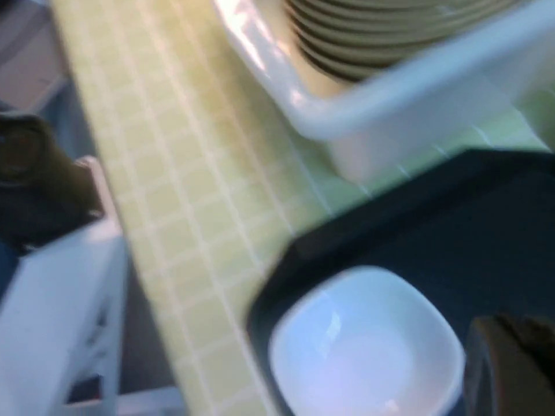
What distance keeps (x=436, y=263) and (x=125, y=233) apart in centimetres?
30.2

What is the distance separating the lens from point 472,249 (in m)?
0.430

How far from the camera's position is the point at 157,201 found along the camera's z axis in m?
0.540

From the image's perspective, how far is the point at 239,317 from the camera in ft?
1.495

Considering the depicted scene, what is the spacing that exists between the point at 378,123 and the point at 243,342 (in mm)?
212

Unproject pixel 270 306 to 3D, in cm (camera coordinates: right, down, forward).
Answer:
(-0.6, 8.4, 44.5)

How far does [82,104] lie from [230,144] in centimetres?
20.7

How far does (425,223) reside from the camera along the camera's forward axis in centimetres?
45.1

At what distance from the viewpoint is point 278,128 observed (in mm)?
547

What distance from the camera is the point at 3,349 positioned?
1.810 feet

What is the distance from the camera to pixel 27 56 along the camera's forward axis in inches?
36.03

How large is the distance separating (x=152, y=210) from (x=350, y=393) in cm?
26.7

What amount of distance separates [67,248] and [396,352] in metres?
0.346

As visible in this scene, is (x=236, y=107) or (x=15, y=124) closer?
(x=15, y=124)

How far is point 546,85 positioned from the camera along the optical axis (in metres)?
0.481

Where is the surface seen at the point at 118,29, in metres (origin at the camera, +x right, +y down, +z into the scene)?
(-0.202, -0.228, 0.692)

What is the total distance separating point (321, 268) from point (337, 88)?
0.163 metres

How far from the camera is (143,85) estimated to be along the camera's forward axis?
628mm

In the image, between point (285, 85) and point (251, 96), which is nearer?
point (285, 85)

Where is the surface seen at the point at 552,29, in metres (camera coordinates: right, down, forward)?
(0.205, -0.134, 0.382)
